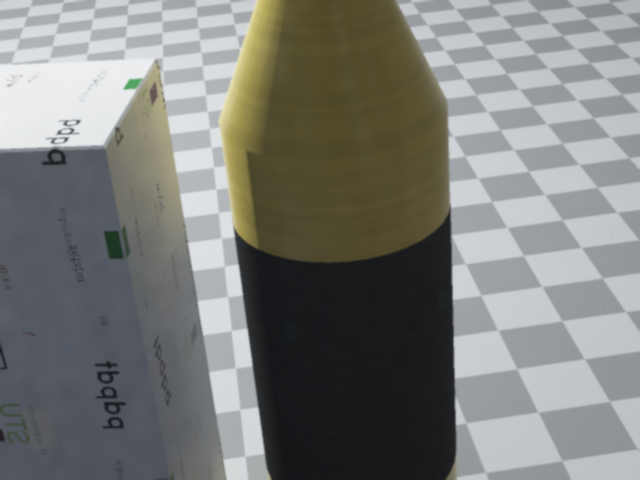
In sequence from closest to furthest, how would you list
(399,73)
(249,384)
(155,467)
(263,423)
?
(399,73) < (155,467) < (263,423) < (249,384)

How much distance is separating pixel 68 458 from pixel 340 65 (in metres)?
0.155

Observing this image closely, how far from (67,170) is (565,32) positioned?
715mm

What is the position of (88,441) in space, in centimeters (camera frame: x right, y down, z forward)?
(-7.5, 6.5, 35.3)

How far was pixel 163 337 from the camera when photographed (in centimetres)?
35.4

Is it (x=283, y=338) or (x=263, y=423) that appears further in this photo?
(x=263, y=423)

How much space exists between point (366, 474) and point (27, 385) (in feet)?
0.409

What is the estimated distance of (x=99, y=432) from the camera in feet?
1.149

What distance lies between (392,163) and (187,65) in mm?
639

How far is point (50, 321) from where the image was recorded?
33.0 centimetres

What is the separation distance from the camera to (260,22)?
33.6 cm

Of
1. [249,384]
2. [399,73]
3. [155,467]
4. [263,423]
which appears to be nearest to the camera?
[399,73]

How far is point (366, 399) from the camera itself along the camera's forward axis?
1.228ft

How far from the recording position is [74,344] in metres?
0.333

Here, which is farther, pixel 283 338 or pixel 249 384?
pixel 249 384

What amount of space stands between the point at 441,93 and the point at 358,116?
0.040m

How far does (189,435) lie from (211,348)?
188mm

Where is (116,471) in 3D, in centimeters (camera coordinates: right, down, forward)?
(-6.7, 7.6, 35.8)

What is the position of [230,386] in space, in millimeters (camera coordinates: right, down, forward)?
(-45, 73, 543)

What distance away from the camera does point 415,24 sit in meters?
0.990

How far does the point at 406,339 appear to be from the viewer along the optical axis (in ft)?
1.207

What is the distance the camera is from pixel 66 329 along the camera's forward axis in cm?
33.1
